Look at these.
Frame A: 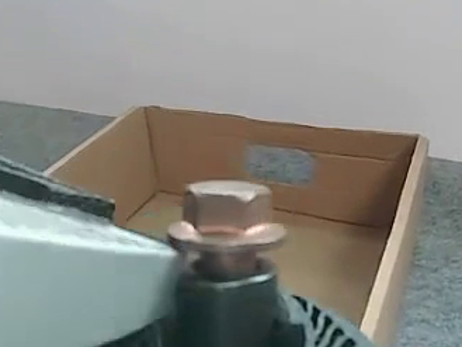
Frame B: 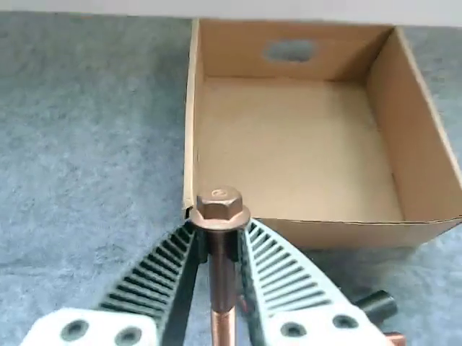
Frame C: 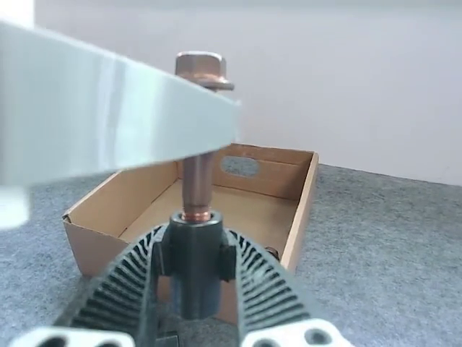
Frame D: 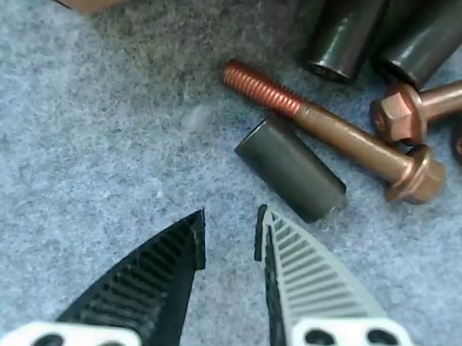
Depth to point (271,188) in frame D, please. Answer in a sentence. Seen from the camera, point (271,188) in frame D lies at a depth of 138 mm.
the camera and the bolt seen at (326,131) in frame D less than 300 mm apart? yes
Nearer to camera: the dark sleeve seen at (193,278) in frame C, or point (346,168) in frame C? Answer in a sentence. In the comparison between the dark sleeve seen at (193,278) in frame C and point (346,168) in frame C, the closer to the camera is the dark sleeve seen at (193,278) in frame C.
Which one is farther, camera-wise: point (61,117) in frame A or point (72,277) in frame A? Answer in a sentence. Looking at point (61,117) in frame A and point (72,277) in frame A, the one further back is point (61,117) in frame A.
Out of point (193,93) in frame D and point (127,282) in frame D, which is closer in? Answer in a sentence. Of point (193,93) in frame D and point (127,282) in frame D, the camera is closer to point (127,282) in frame D.
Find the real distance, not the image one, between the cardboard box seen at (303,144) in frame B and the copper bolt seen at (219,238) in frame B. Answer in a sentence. A string stretched from the cardboard box seen at (303,144) in frame B to the copper bolt seen at (219,238) in frame B would measure 224 mm.
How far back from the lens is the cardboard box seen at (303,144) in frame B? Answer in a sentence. The cardboard box seen at (303,144) in frame B lies at roughly 323 mm from the camera.
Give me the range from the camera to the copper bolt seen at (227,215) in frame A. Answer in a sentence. The distance between the lens and the copper bolt seen at (227,215) in frame A is 110 mm.
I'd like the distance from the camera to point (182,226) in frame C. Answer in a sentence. Point (182,226) in frame C has a depth from the camera of 109 mm.
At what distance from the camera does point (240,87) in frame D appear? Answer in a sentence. Point (240,87) in frame D is at a depth of 134 mm.
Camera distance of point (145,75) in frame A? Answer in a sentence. The distance between the lens and point (145,75) in frame A is 570 mm.
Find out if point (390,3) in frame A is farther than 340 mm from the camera yes
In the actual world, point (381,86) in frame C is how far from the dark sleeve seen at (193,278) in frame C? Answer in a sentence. Taking depth into account, point (381,86) in frame C and the dark sleeve seen at (193,278) in frame C are 403 mm apart.
